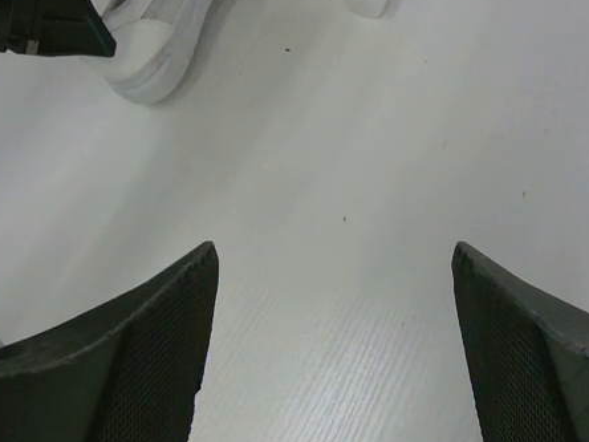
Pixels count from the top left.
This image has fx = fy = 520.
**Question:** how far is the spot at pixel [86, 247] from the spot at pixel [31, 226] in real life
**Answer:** 75 mm.

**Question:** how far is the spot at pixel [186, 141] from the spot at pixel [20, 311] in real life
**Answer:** 195 mm.

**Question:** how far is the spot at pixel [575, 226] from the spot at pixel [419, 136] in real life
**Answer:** 120 mm.

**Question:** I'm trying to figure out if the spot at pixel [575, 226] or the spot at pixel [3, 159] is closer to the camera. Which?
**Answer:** The spot at pixel [575, 226].

